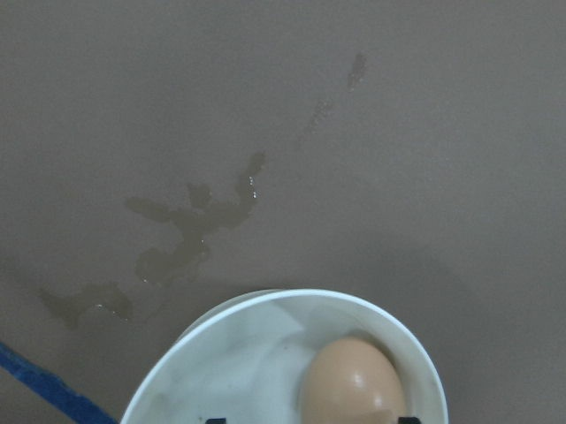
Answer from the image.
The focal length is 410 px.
Depth estimate for the spot at pixel (480, 345), please.
Options: 0.87 meters | 0.11 meters | 0.43 meters | 0.21 meters

0.21 meters

Who is nearer to the camera, the dark wet stain at (191, 225) or the spot at pixel (486, 113)?
Options: the spot at pixel (486, 113) | the dark wet stain at (191, 225)

the dark wet stain at (191, 225)

Would the spot at pixel (468, 25) be farther from the viewpoint than the small smooth orange-brown egg at (350, 384)?
Options: No | Yes

Yes

What is the depth value of the spot at pixel (338, 62)?
Options: 0.31 meters | 0.18 meters

0.18 meters

Say the depth of the spot at pixel (45, 151).
Options: 1.08 meters | 0.30 meters | 0.15 meters | 0.56 meters

0.15 meters

Judging from the image, how far is the dark wet stain at (191, 225) from the small smooth orange-brown egg at (350, 384)?
Options: 0.09 meters | 0.17 meters

0.09 meters

What distance separates the spot at pixel (115, 406) from the camera?
Options: 0.28 meters | 0.45 meters | 0.17 meters | 0.10 meters

0.17 meters

Estimate the distance between the camera and the spot at pixel (308, 236).
Options: 0.27 meters | 0.18 meters

0.18 meters

